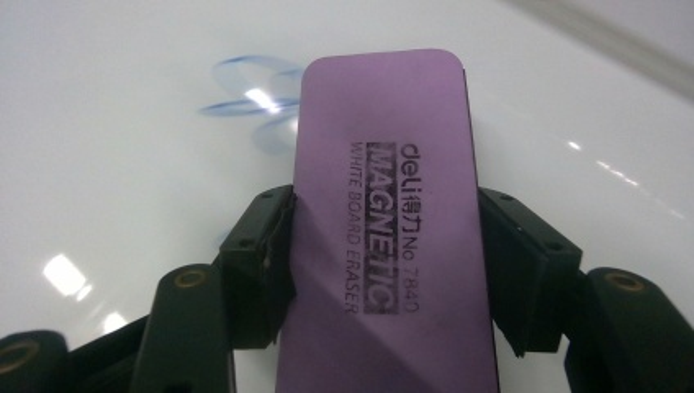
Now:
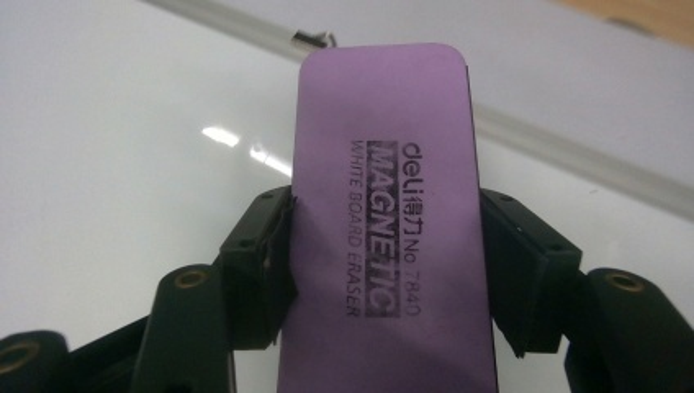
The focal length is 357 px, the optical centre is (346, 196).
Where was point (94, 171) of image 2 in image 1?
[240, 38]
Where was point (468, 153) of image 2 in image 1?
moved
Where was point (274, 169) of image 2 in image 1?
hidden
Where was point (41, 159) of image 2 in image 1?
[190, 18]
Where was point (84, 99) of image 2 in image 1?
out of view
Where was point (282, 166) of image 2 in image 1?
hidden
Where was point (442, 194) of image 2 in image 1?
moved
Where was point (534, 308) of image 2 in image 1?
on the gripper
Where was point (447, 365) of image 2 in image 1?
moved
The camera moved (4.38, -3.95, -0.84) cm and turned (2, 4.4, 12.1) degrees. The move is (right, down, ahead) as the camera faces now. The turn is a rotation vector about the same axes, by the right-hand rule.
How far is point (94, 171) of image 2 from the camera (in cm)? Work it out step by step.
Match in image 1: (240, 38)
Lens distortion: small
With the camera's turn undone = (240, 38) rotated by (-2, -4.4, -12.1) degrees = (181, 77)
Parallax in y = 77 − 171 = -94 px
Pixels from centre = 77 − 196 = -119 px
Depth = (focal length × move down − pixels from centre × move ahead) / parallax = (357 × (-3.95) − (-119) × (-0.84)) / (-94) = (-1410.15 − 99.96) / (-94) = -1510.11 / (-94) = 16.1 cm
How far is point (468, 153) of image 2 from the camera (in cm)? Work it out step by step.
Match in image 1: it moved, so can't triangulate
Depth by eye ≈ 8.5 cm
